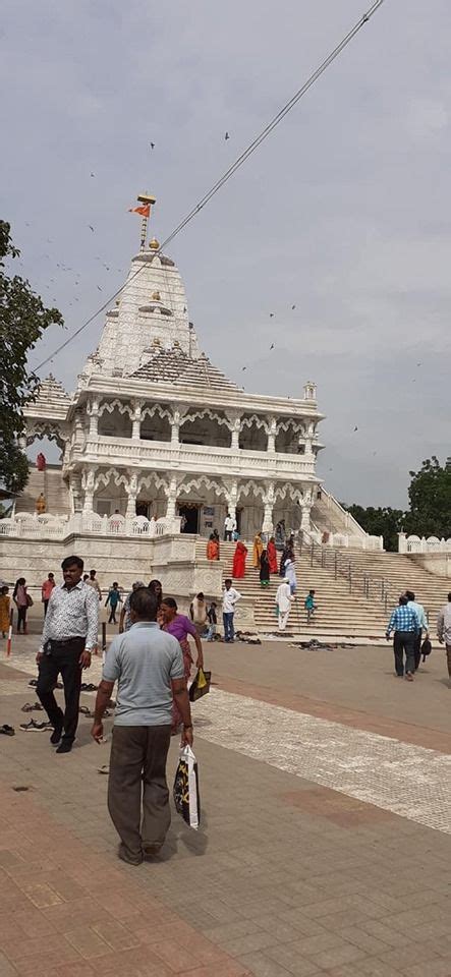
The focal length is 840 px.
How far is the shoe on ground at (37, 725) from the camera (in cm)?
865.6
